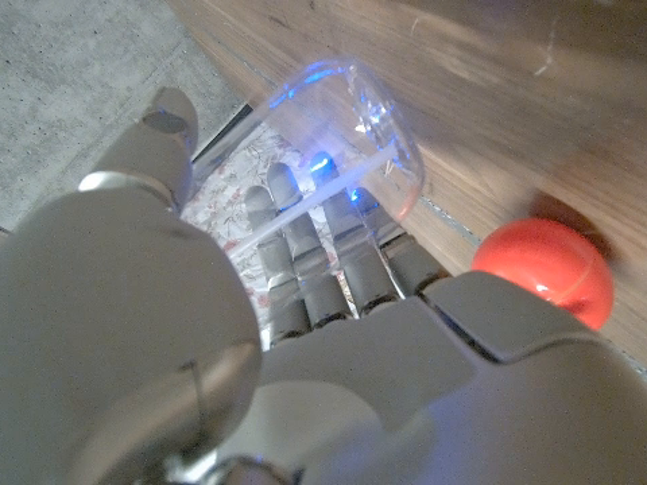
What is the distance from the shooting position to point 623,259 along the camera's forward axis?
0.443ft

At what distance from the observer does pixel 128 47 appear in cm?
69.9

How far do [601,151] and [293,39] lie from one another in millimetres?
234

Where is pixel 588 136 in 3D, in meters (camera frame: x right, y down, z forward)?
(0.094, -0.034, 0.107)

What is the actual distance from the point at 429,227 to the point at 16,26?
816 mm

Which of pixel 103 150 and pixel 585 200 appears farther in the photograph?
pixel 103 150

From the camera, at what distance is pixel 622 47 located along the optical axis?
0.082m

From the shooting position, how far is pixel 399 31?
147 millimetres

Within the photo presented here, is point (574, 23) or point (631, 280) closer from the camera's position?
point (574, 23)

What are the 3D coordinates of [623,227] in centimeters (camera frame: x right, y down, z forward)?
(12.2, -0.6, 12.2)

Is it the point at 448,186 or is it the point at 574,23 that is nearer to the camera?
the point at 574,23

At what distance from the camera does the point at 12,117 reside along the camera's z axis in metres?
0.647

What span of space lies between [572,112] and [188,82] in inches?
35.83

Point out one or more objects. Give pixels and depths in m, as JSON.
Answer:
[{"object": "desk", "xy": [601, 121], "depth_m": 0.100}]

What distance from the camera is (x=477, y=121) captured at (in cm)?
14.8

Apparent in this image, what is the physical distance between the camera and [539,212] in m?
0.159

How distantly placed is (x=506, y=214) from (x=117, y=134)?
2.972ft

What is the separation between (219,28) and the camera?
45.8 centimetres
